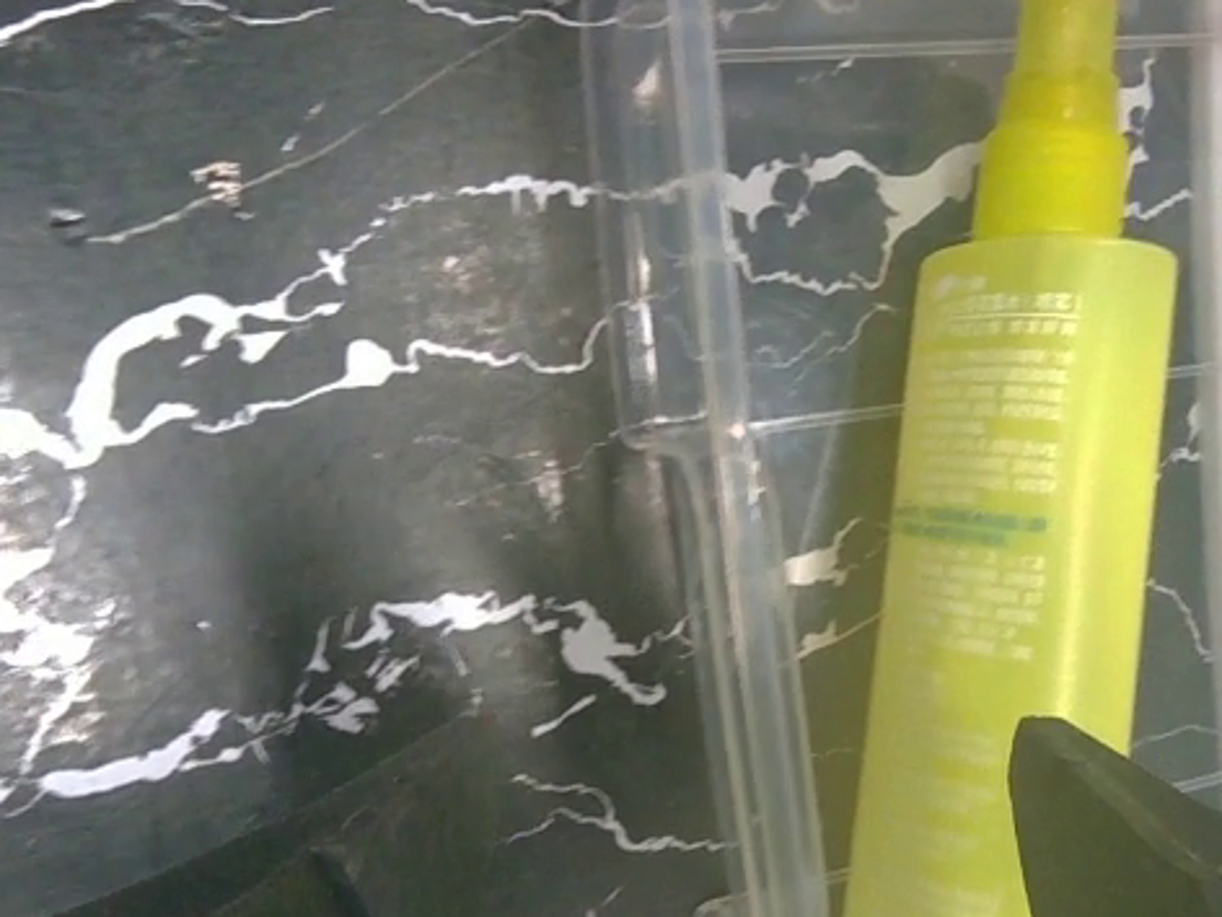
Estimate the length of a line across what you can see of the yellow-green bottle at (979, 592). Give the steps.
Real span ≈ 4.1 cm
Opposite edges: (884, 583), (1141, 608)
Span in the image = √((1141 − 884)² + (608 − 583)²) = 258 px
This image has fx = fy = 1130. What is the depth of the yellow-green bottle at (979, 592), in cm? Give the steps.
Distance = focal length × real span ÷ span in the image = 1130 × 4.1 ÷ 258 = 18.0 cm
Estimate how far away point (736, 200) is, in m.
0.19
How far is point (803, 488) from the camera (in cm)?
19.8
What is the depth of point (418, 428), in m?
0.17
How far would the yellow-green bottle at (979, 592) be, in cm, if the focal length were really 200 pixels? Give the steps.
Distance = focal length × real span ÷ span in the image = 200 × 4.1 ÷ 258 = 3.2 cm
